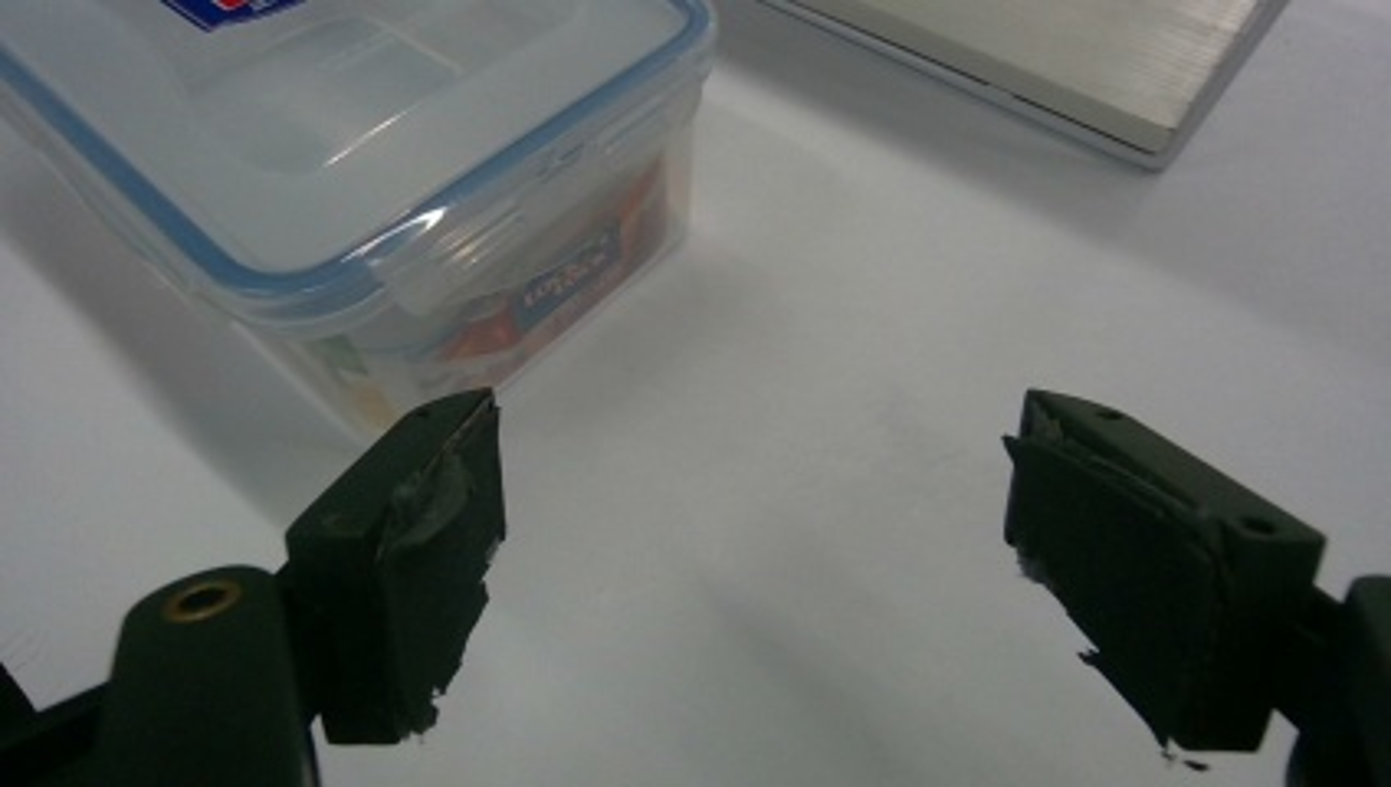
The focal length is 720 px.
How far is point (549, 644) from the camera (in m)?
0.155
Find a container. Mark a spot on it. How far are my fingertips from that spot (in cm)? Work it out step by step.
Where the fingertips would meet: pixel (750, 434), depth ≈ 11.2 cm
Container: pixel (378, 181), depth ≈ 13.0 cm
Ahead = object depth − fingertip depth = 13.0 − 11.2 = 1.8 cm
Right of the fingertips ≈ -6.7 cm
Down from the fingertips ≈ -4.5 cm
Distance = √(ahead² + right² + down²) = √(1.8² + (-6.7)² + (-4.5)²) = 8.3 cm
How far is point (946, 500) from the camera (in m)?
0.173
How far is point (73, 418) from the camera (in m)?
0.182
